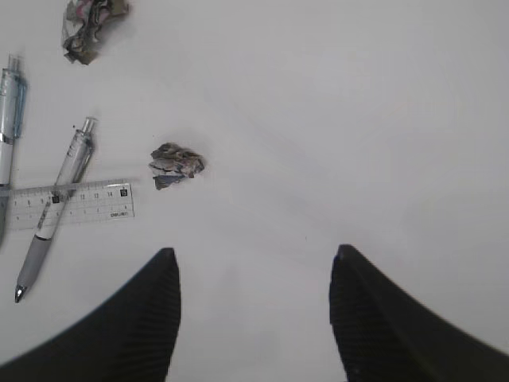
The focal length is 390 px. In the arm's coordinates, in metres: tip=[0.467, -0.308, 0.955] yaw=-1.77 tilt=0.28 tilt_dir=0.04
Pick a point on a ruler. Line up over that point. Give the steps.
Ruler: at (72, 200)
Going straight down, the gripper lands at: (263, 174)
Gap right in the image ~ -0.139 m
Gap up in the image ~ -0.018 m
Image right, in the arm's axes = (cos(yaw), sin(yaw)) = (cos(-1.77), sin(-1.77)) = (-0.198, -0.980)
Image up, in the arm's axes = (-sin(yaw), cos(yaw)) = (0.980, -0.198)
Move = gap right * image right + gap up * image up = -0.139 * (-0.198, -0.980) + (-0.018) * (0.980, -0.198) = (0.010, 0.140) m
Target = tip + move = (0.467, -0.308) + (0.010, 0.140) = (0.477, -0.168) m
Length of the move = sqrt(0.010**2 + 0.140**2) = 0.140 m
Lined up before the move (within 0.02 m)? 0.140 >= 0.02, so no
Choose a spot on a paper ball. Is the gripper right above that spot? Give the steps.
Paper ball: at (176, 163)
Going straight down, the gripper lands at: (263, 174)
Gap right in the image ~ -0.060 m
Gap up in the image ~ 0.010 m
Image right, in the arm's axes = (cos(yaw), sin(yaw)) = (cos(-1.77), sin(-1.77)) = (-0.198, -0.980)
Image up, in the arm's axes = (-sin(yaw), cos(yaw)) = (0.980, -0.198)
Move = gap right * image right + gap up * image up = -0.060 * (-0.198, -0.980) + 0.010 * (0.980, -0.198) = (0.022, 0.057) m
Target = tip + move = (0.467, -0.308) + (0.022, 0.057) = (0.489, -0.251) m
Length of the move = sqrt(0.022**2 + 0.057**2) = 0.061 m
Lined up (within 0.02 m)? 0.061 >= 0.02, so no
